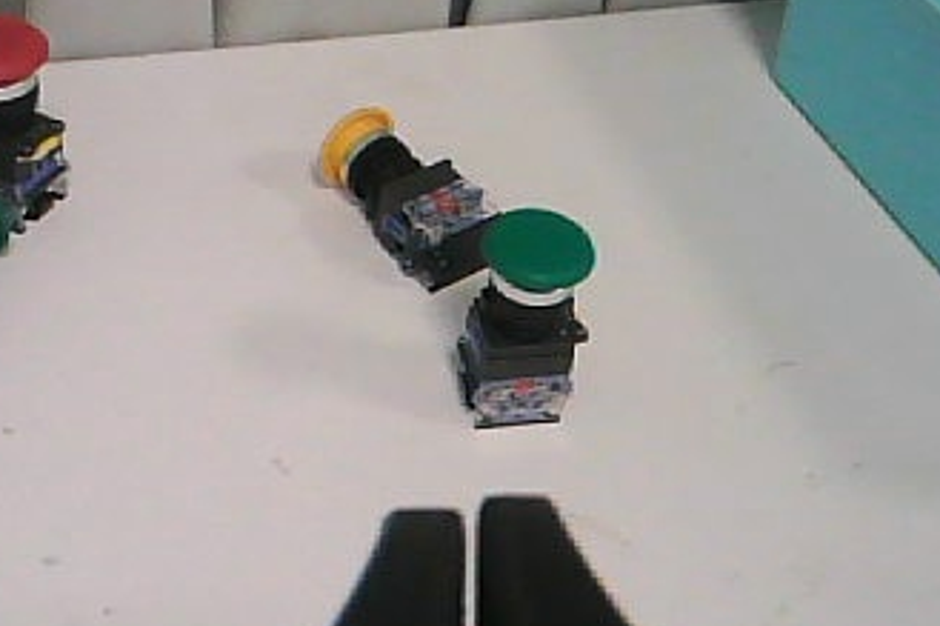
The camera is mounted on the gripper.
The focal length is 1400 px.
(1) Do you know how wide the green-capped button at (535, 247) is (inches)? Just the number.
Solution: 1.4
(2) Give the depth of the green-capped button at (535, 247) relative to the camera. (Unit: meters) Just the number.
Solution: 0.457
